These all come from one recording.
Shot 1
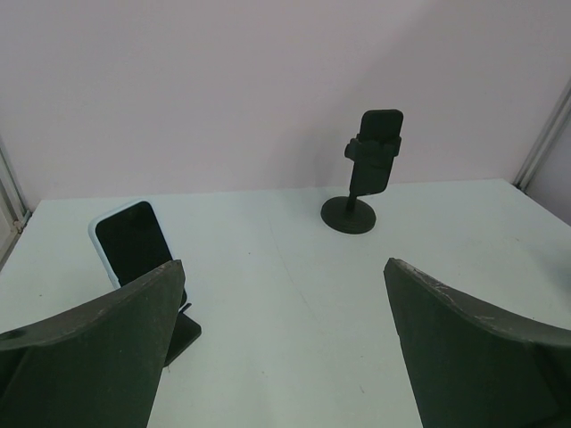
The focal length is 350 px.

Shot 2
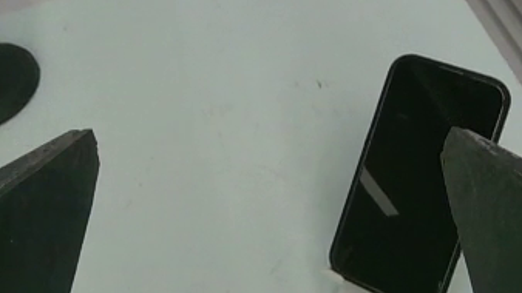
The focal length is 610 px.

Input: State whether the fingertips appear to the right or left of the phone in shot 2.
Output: left
